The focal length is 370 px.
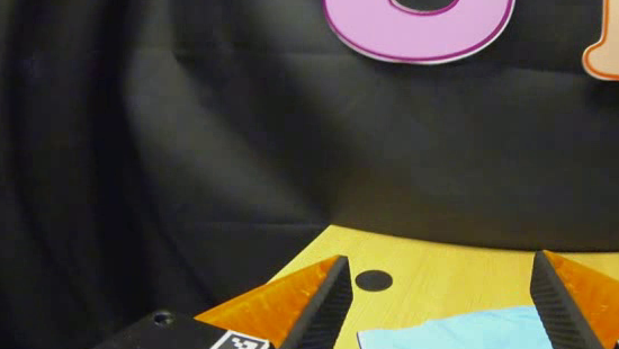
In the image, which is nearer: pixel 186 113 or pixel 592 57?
pixel 592 57

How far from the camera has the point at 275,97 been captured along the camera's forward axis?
1.767 ft

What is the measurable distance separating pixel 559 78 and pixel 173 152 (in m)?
0.64

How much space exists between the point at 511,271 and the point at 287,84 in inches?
17.46

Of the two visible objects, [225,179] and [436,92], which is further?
[225,179]

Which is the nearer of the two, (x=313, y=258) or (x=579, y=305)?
(x=579, y=305)

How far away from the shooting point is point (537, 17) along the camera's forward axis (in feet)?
1.03

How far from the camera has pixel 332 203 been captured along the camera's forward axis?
23.40 inches

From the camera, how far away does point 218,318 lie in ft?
0.35

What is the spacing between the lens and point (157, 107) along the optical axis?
2.095ft

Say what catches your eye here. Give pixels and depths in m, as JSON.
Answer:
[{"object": "black cloth wall", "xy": [447, 150], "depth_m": 0.445}]

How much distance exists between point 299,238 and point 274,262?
0.09 meters

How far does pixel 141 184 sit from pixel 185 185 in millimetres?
118

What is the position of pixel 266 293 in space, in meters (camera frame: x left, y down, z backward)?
(0.019, 0.048, -0.123)

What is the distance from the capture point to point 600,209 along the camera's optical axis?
14.78 inches

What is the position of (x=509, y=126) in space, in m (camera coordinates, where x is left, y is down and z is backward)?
(-0.244, -0.063, -0.389)

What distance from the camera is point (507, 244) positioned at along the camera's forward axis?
0.47 m

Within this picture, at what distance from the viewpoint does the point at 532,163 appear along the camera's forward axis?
39.5cm
